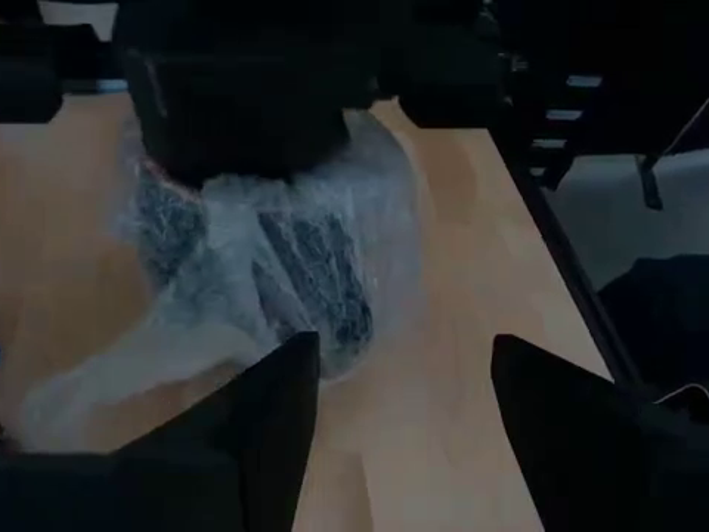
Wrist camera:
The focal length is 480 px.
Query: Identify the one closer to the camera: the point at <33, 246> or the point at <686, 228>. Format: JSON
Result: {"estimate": "point at <33, 246>"}
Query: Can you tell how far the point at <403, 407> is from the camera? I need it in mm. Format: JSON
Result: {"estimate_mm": 259}
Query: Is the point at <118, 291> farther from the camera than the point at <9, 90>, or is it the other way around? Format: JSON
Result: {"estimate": "point at <118, 291>"}
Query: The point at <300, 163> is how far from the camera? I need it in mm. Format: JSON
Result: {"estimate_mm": 154}
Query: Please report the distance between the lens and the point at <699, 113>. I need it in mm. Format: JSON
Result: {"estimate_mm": 1567}
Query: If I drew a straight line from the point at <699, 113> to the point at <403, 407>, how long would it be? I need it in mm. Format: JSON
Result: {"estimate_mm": 1819}
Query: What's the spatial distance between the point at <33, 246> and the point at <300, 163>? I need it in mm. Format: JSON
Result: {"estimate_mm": 222}
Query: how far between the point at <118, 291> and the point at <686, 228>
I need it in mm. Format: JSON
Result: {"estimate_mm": 1774}
